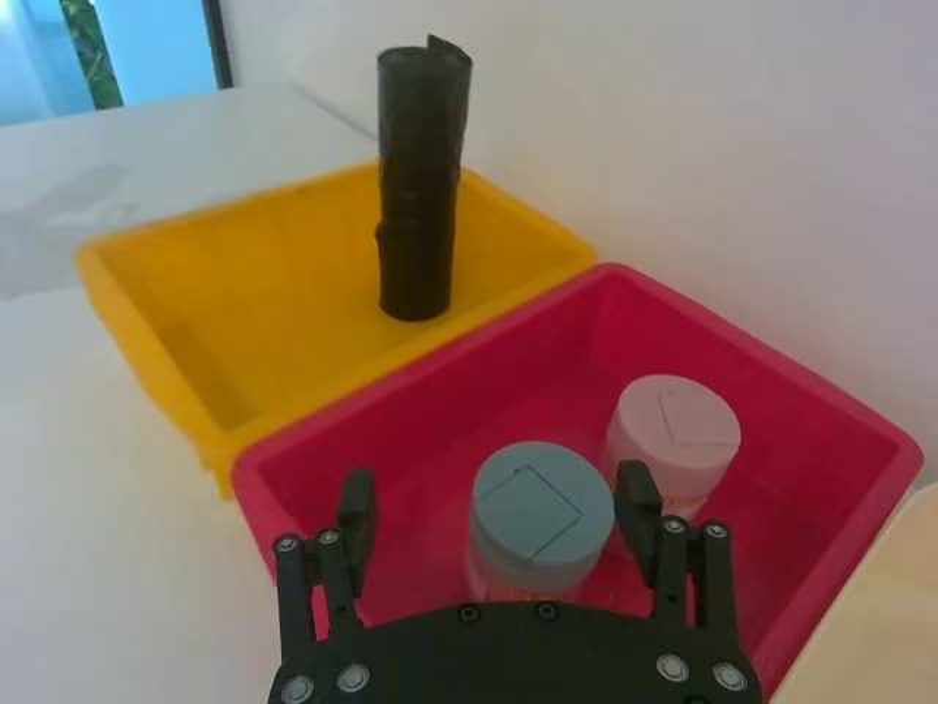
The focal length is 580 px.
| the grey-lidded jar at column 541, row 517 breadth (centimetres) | 4.7 |
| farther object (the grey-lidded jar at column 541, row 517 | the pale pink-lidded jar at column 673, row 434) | pale pink-lidded jar |
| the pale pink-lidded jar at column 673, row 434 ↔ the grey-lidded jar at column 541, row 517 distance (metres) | 0.069 |
